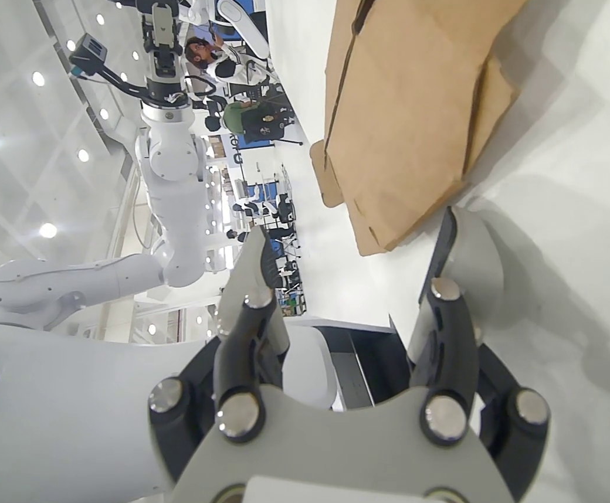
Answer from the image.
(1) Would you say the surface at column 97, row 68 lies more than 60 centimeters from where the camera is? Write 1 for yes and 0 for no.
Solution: 0
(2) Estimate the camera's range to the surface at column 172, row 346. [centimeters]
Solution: approximately 50.5 centimeters
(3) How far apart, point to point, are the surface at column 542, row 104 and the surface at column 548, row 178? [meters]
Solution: approximately 0.022 meters
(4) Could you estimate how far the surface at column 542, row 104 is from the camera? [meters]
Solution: approximately 0.069 meters
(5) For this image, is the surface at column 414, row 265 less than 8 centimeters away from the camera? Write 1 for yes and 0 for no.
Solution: 0
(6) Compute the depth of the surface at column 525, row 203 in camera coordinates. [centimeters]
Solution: approximately 8.3 centimeters
